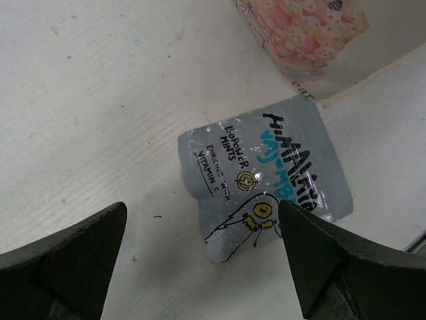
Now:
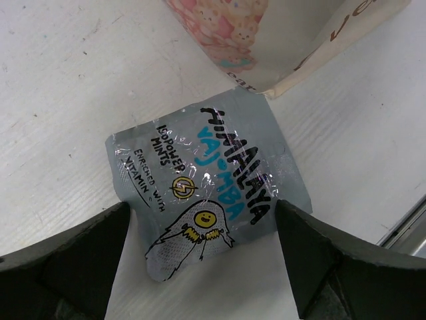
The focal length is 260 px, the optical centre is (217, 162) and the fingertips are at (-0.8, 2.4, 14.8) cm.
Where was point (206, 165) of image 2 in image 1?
[266, 162]
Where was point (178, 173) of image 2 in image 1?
[242, 168]
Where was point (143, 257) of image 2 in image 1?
[203, 241]
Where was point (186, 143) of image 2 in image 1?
[250, 142]
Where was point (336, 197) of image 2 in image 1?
[376, 198]
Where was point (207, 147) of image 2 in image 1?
[267, 148]
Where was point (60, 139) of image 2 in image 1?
[141, 129]
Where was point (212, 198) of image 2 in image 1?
[269, 192]
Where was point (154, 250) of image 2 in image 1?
[216, 234]
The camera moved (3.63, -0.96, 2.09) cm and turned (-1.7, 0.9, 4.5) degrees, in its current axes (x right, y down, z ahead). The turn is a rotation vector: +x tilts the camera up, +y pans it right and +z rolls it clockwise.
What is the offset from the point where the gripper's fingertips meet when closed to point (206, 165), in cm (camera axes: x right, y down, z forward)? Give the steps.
Same point in image 1: (266, 162)
Lens distortion: small
With the camera's turn undone = (266, 162) rotated by (1.7, -0.9, -4.5) degrees = (261, 151)
Parallax in x = 261 - 206 = 55 px
Pixels from centre = 261 - 217 = 44 px
Depth = (focal length * move right - pixels from centre * move ahead) / parallax = (260 * 3.63 - 44 * 2.09) / 55 = (943.8 - 91.96) / 55 = 851.84 / 55 = 15.5 cm
Right of the camera = (x - centre x) * depth / focal length = (206 - 217) * 15.5 / 260 = -0.7 cm
Down from the camera = (y - centre y) * depth / focal length = (165 - 162) * 15.5 / 260 = 0.2 cm
Offset = (right, down, depth) - fingertips = (-0.7, 0.2, 15.5) - (-0.8, 2.4, 14.8) = (0.1, -2.2, 0.7) cm
Between the fingers? no
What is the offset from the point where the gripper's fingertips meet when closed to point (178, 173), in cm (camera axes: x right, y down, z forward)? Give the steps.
Same point in image 1: (242, 168)
Lens distortion: small
With the camera's turn undone = (242, 168) rotated by (1.7, -0.9, -4.5) degrees = (238, 158)
Parallax in x = 238 - 178 = 60 px
Pixels from centre = 238 - 217 = 21 px
Depth = (focal length * move right - pixels from centre * move ahead) / parallax = (260 * 3.63 - 21 * 2.09) / 60 = (943.8 - 43.89) / 60 = 899.91 / 60 = 15.0 cm
Right of the camera = (x - centre x) * depth / focal length = (178 - 217) * 15.0 / 260 = -2.2 cm
Down from the camera = (y - centre y) * depth / focal length = (173 - 162) * 15.0 / 260 = 0.6 cm
Offset = (right, down, depth) - fingertips = (-2.2, 0.6, 15.0) - (-0.8, 2.4, 14.8) = (-1.4, -1.8, 0.2) cm
Between the fingers? maybe
